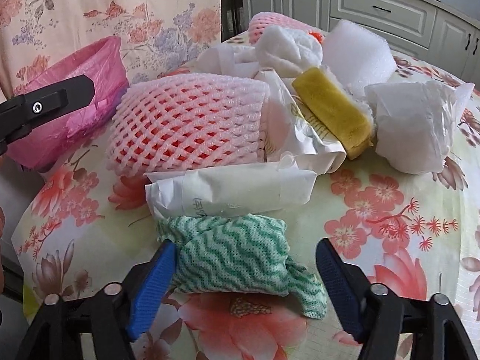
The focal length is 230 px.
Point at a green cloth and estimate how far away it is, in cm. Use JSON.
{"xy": [241, 254], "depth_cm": 9.9}
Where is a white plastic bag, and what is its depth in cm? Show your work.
Position in the image: (237, 190)
Endpoints: (147, 203), (316, 177)
Size in pixels = √((316 - 147)² + (203 - 177)²) = 171 px
Actual size ≈ 9.4 cm
Distance from the camera = focal length · actual size / size in pixels = 230 · 9.4 / 171 = 12.6 cm
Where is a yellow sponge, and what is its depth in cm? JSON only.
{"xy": [347, 117], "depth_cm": 12.9}
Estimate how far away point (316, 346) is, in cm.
9.6
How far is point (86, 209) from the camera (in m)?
0.165
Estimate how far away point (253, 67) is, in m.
0.176
